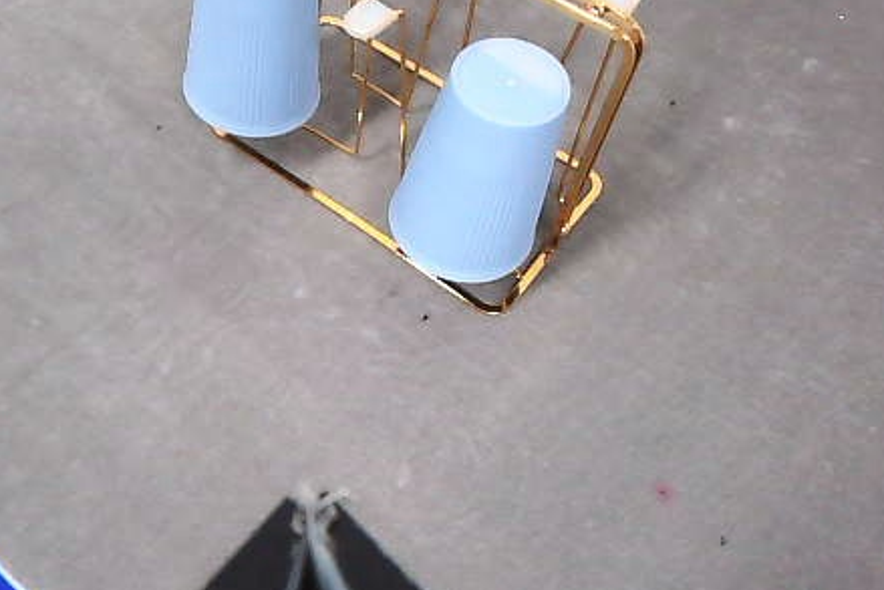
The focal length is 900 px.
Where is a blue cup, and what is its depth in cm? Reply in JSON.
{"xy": [250, 83], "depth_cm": 48.8}
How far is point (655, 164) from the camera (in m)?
0.577
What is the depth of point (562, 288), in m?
0.535
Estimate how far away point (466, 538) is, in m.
0.468
